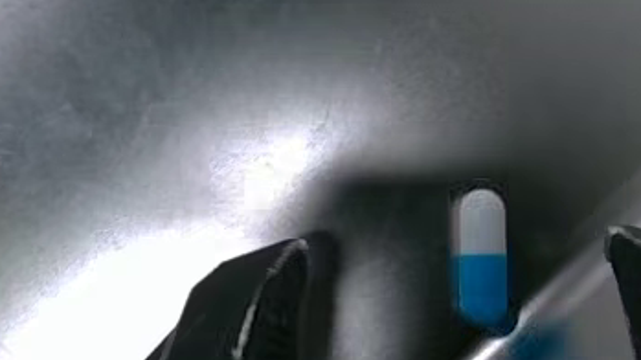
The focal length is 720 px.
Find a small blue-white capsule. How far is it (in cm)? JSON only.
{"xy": [478, 210], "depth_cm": 11.2}
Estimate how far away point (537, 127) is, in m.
0.117
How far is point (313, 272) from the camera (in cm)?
11.3
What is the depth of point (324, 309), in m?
0.112
